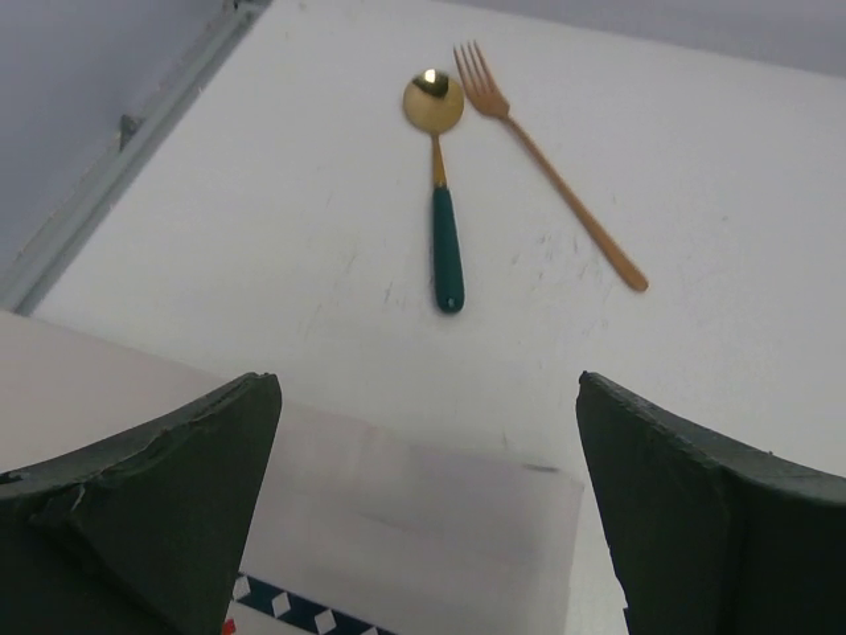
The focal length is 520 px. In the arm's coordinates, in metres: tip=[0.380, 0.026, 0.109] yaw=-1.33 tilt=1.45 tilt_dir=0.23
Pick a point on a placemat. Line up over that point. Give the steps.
Placemat: at (423, 531)
Where the gripper would land: (411, 476)
Offset right in the picture ≈ 0.005 m
Offset up in the picture ≈ -0.023 m
Picture right, in the arm's axes = (cos(yaw), sin(yaw)) = (cos(-1.33), sin(-1.33)) = (0.238, -0.971)
Picture up, in the arm's axes = (-sin(yaw), cos(yaw)) = (0.971, 0.238)
Move = offset right × picture right + offset up × picture up = 0.005 × (0.238, -0.971) + (-0.023) × (0.971, 0.238) = (-0.021, -0.010) m
New position = tip + move = (0.380, 0.026) + (-0.021, -0.010) = (0.359, 0.016) m
Distance to move = √((-0.021)² + (-0.010)²) = 0.023 m
Already lined up (within 0.02 m)? 0.023 ≥ 0.02, so no
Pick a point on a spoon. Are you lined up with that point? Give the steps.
Spoon: at (439, 199)
Where the gripper would land: (411, 476)
Offset right in the picture ≈ 0.011 m
Offset up in the picture ≈ 0.156 m
Picture right, in the arm's axes = (cos(yaw), sin(yaw)) = (cos(-1.33), sin(-1.33)) = (0.238, -0.971)
Picture up, in the arm's axes = (-sin(yaw), cos(yaw)) = (0.971, 0.238)
Move = offset right × picture right + offset up × picture up = 0.011 × (0.238, -0.971) + 0.156 × (0.971, 0.238) = (0.154, 0.026) m
New position = tip + move = (0.380, 0.026) + (0.154, 0.026) = (0.534, 0.052) m
Distance to move = √(0.154² + 0.026²) = 0.156 m
Lined up (within 0.02 m)? 0.156 ≥ 0.02, so no
